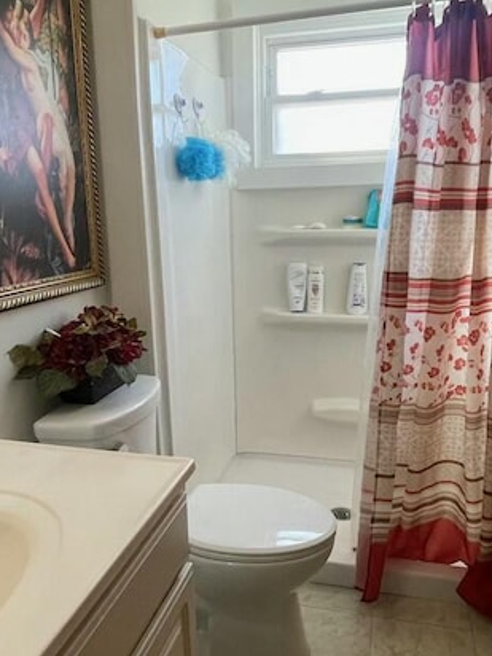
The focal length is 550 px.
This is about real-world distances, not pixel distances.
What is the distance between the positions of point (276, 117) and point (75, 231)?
1306mm

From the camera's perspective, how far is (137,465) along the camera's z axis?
3.39ft

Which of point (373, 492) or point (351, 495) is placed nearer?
point (373, 492)

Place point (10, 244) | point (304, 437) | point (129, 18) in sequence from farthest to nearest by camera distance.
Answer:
point (304, 437) → point (129, 18) → point (10, 244)

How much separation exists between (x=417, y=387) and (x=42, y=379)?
1149mm

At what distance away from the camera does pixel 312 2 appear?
232 cm

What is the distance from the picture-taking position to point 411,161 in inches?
66.9

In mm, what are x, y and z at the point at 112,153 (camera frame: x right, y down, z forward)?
(-392, -502, 1647)

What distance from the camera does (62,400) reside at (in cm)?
142

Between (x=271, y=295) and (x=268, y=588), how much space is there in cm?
143

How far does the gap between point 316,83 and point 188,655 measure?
7.24ft

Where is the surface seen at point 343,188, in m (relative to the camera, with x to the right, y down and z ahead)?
(0.42, -0.59, 2.44)

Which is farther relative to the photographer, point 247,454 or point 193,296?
point 247,454

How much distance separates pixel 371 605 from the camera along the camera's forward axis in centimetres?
188

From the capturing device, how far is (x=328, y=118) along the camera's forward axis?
2441 mm

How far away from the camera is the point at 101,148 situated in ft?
5.40

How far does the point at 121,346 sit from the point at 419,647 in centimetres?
131

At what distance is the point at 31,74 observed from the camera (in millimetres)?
1365

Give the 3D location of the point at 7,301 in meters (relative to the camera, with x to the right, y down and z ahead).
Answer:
(-0.55, -0.06, 1.28)

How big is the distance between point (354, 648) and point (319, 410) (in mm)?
1108

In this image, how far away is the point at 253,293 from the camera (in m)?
2.62

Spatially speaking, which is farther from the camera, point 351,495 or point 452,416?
point 351,495

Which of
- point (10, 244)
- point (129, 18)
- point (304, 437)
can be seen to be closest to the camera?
point (10, 244)
